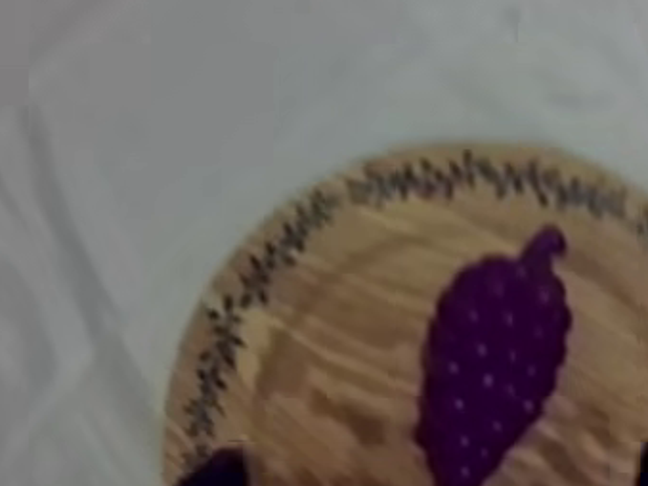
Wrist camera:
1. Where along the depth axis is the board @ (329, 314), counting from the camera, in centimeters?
43.9 centimetres
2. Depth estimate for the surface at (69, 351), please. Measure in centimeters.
48.7 centimetres
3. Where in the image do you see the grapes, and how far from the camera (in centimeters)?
(496, 377), 39.6 centimetres
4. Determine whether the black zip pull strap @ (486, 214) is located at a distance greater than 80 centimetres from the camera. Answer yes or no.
Not visible
